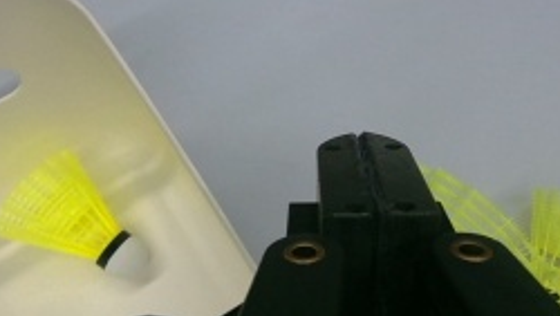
The estimated depth of the surface at (213, 104) from the camera is 36.0cm.
The distance of the surface at (388, 164) from the surface at (207, 108) is about 26.2cm.
Measured point to point, the surface at (428, 95) and the surface at (122, 137) are 21.8cm apart.
Along the camera's viewing axis, the surface at (117, 236) is 29.7cm out.
